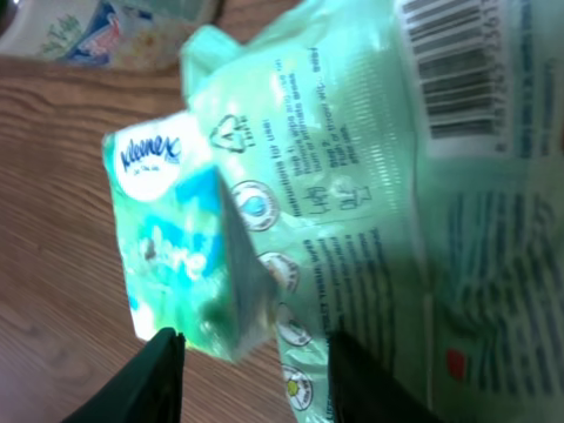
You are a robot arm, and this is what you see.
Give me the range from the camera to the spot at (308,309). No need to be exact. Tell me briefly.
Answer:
Roughly 10 centimetres from the viewpoint.
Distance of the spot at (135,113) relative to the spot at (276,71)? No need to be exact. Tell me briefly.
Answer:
9 centimetres or so.
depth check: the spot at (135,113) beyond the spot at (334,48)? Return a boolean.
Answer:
True
